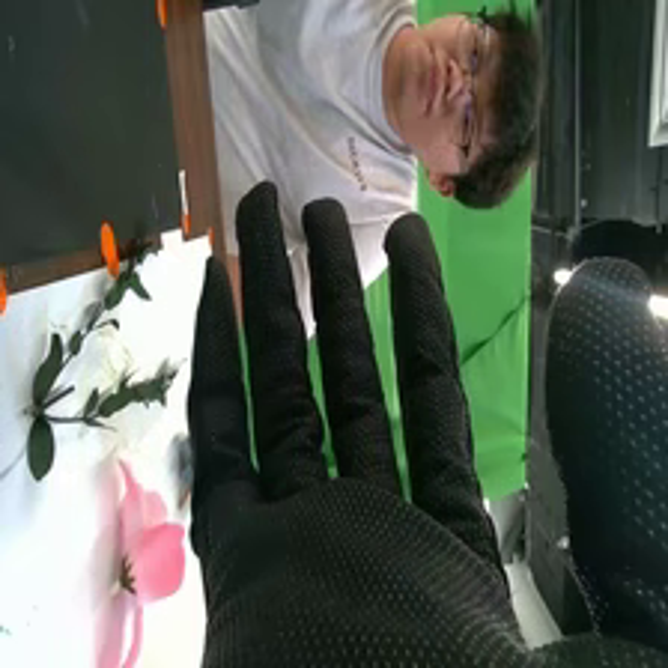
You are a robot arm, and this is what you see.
The distance between the lens and the spot at pixel (591, 93) is 193.8 centimeters.
From the spot at pixel (25, 588) to the spot at pixel (591, 93) it is 255.5 centimeters.
Of the spot at pixel (76, 353) and the spot at pixel (25, 588), the one nearer the lens is the spot at pixel (25, 588).
The spot at pixel (568, 257) has a depth from the camera of 209.2 centimeters.
